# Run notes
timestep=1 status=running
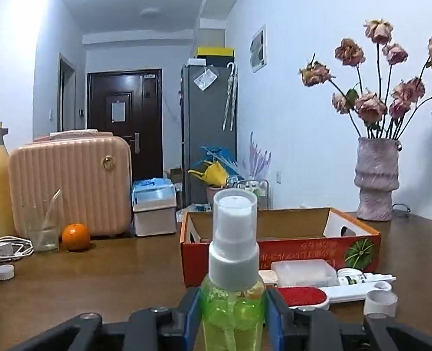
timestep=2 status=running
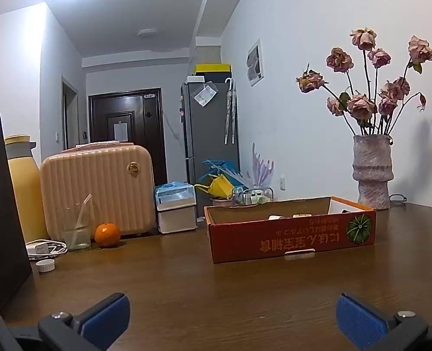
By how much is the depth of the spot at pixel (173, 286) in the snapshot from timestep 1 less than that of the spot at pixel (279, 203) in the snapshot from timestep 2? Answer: 312 mm
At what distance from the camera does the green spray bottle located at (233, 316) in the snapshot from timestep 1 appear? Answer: 124 mm
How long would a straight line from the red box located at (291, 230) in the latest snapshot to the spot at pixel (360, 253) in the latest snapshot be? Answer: 135 mm
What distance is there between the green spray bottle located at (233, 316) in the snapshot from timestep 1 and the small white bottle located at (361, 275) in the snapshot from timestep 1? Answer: 369 mm
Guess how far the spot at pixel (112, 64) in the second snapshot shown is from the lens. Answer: 4749 mm
